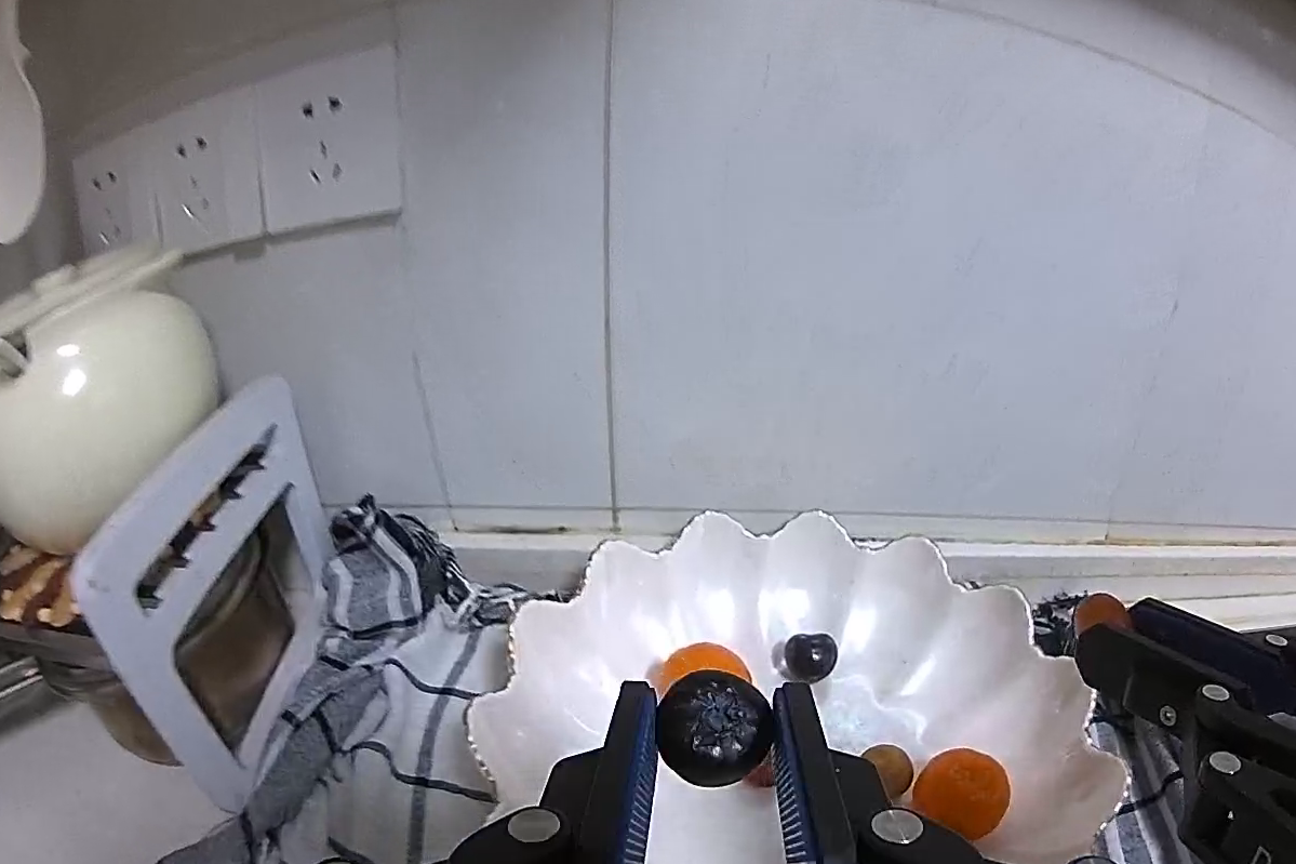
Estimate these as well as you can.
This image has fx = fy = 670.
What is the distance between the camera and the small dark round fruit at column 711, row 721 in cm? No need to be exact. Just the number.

11

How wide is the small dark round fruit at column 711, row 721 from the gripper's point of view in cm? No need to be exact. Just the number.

2

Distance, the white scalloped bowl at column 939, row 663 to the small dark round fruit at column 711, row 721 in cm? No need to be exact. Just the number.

27

